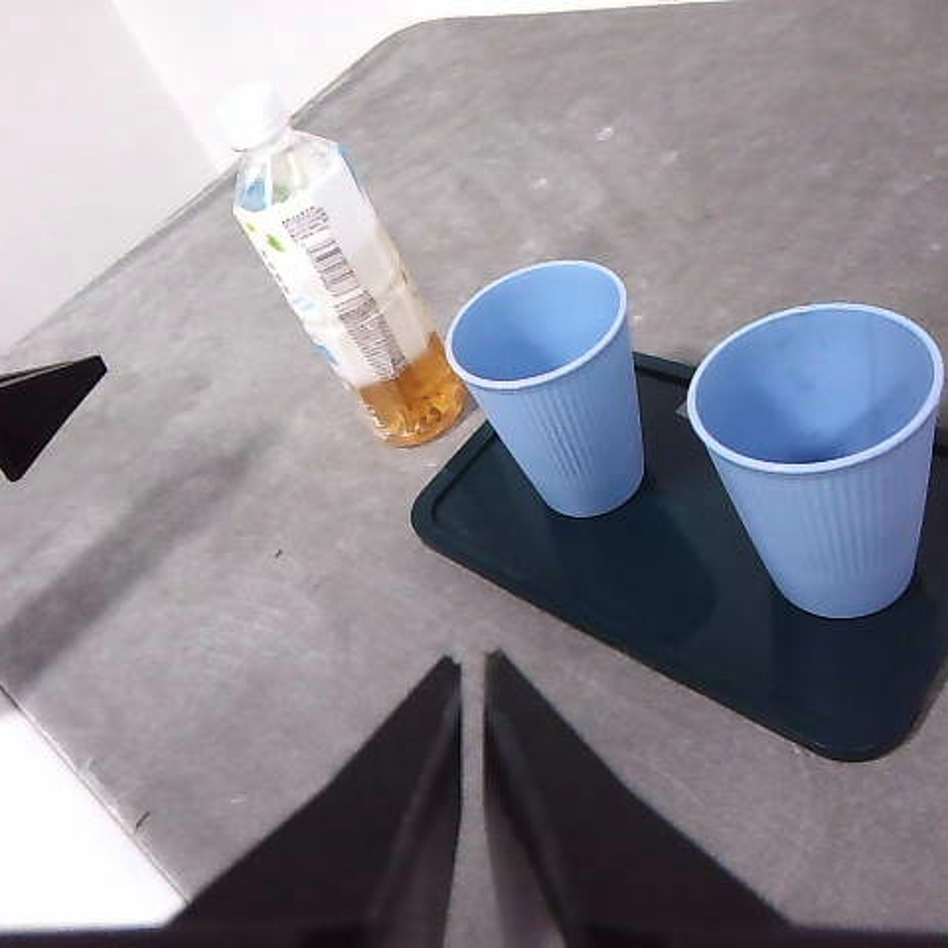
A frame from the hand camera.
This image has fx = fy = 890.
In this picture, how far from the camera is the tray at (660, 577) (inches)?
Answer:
15.9 inches
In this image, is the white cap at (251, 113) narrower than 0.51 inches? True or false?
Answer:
False
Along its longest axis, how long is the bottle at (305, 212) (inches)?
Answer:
8.2 inches
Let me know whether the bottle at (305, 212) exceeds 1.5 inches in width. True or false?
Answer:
True
